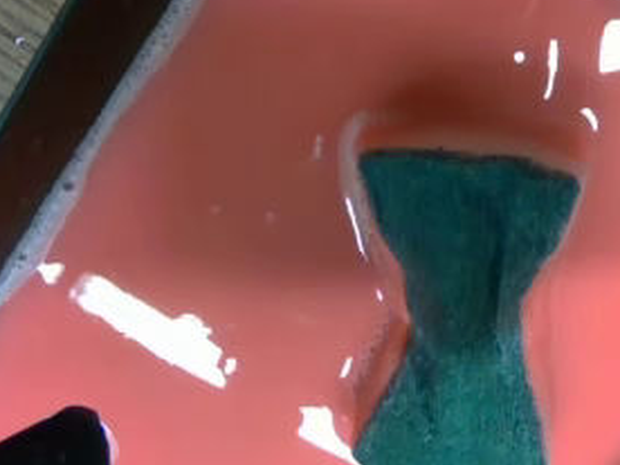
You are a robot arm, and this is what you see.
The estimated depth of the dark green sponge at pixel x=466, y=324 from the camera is 162mm.
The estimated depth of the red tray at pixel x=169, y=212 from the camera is 194mm.
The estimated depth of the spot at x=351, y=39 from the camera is 170mm.
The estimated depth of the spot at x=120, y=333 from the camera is 210mm.
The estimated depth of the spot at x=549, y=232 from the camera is 154mm.
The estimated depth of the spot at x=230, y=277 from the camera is 199mm.
